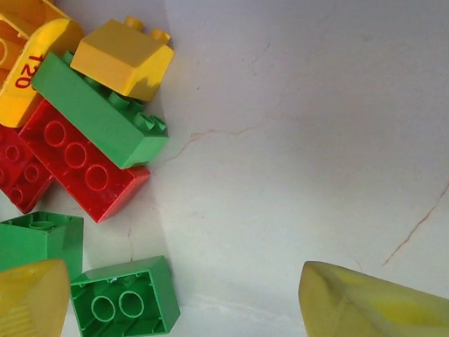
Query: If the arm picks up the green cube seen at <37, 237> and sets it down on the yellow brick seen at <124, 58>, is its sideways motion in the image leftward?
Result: no
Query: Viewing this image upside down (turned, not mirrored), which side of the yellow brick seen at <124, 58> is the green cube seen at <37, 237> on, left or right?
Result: right
